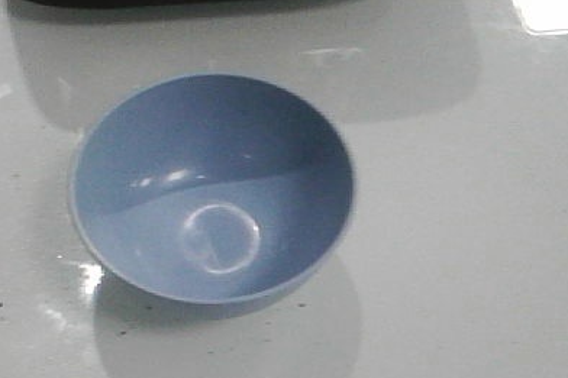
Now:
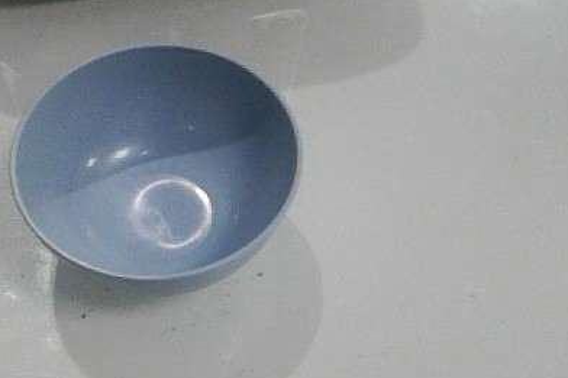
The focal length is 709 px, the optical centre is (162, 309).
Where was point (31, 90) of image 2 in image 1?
[89, 108]
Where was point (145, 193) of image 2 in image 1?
[195, 216]
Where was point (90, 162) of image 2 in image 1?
[145, 182]
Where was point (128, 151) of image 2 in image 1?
[183, 174]
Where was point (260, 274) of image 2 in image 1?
[303, 306]
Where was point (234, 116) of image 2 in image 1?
[289, 148]
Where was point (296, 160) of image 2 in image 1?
[350, 195]
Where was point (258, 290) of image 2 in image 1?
[300, 322]
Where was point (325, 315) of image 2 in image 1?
[366, 353]
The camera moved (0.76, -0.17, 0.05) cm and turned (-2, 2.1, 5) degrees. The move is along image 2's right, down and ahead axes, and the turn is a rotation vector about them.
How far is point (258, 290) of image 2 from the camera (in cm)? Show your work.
In image 1: (300, 322)
Lens distortion: small
Without the rotation = (300, 322) rotated by (2, -2.1, -5) degrees = (273, 286)
Disparity in x = 273 − 258 = 15 px
Pixels from centre = 273 − 162 = 111 px
Depth = (focal length × move right − pixels from centre × move ahead) ÷ disparity = (709 × 0.76 − 111 × 0.05) ÷ 15 = (538.84 − 5.55) ÷ 15 = 533.29 ÷ 15 = 35.6 cm
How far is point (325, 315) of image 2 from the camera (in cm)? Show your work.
In image 1: (366, 353)
Lens distortion: small
Without the rotation = (366, 353) rotated by (2, -2.1, -5) degrees = (340, 311)
Disparity in x = 340 − 325 = 15 px
Pixels from centre = 340 − 162 = 178 px
Depth = (focal length × move right − pixels from centre × move ahead) ÷ disparity = (709 × 0.76 − 178 × 0.05) ÷ 15 = (538.84 − 8.9) ÷ 15 = 529.94 ÷ 15 = 35.3 cm
